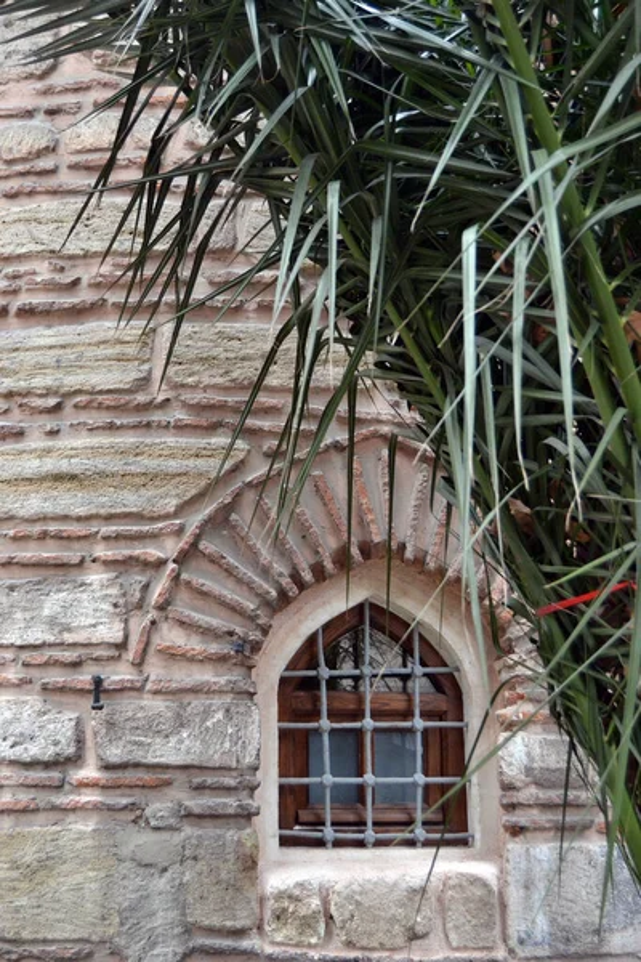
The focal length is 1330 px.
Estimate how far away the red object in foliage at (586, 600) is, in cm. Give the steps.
Edges: (536, 613), (635, 583)
True size ~ 14.9 cm
Apparent size = sqrt((635 - 536)**2 + (613 - 583)**2) = 103 px
Depth = focal length * true size / apparent size = 1330 * 14.9 / 103 = 192.4 cm
